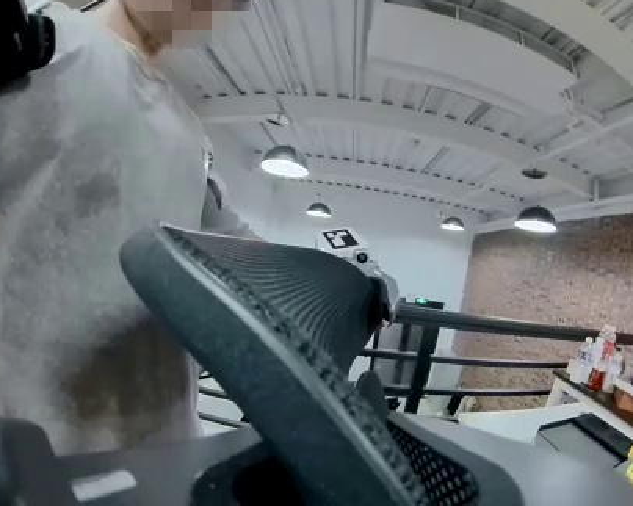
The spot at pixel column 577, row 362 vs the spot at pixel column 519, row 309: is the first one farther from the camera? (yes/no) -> no
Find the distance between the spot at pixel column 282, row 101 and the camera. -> 2.73 m
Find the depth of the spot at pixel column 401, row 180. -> 4.37 m
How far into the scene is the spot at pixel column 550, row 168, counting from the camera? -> 2.18 m
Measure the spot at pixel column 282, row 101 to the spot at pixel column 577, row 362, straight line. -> 3.53 m
